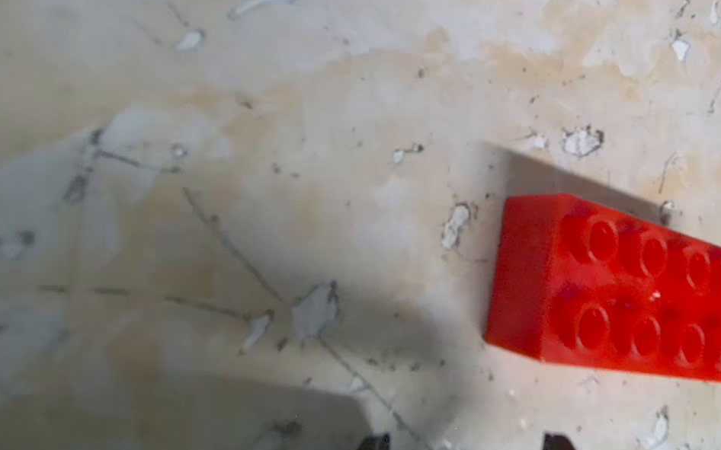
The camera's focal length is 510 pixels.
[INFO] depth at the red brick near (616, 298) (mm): 102
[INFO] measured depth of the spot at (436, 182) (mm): 110
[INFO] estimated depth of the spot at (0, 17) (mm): 86
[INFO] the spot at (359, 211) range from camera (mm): 104
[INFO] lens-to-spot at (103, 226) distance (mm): 90
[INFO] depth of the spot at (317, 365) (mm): 102
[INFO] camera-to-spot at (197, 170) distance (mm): 95
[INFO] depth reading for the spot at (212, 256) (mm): 96
